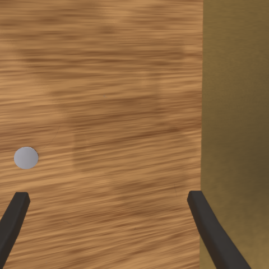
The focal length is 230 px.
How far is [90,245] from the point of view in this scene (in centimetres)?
27.6

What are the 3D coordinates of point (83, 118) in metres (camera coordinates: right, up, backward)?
(-0.056, 0.018, -0.245)

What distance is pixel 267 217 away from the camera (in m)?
1.343

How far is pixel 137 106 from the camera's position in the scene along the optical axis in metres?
0.266

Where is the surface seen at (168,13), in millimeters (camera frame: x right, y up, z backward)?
(37, 135, -260)

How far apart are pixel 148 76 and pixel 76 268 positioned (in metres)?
0.249

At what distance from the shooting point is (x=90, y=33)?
232 millimetres

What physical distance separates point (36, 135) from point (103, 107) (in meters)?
0.079

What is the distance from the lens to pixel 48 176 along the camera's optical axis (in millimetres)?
242

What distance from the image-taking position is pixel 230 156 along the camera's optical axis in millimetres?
1167

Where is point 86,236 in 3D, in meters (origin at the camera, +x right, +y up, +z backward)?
(-0.059, -0.125, -0.272)

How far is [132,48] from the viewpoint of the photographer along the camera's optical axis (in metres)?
0.252

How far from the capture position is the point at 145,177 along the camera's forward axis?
0.287m

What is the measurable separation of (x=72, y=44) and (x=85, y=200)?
0.174 meters

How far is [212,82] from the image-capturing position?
3.455ft

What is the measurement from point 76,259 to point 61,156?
13.3 cm
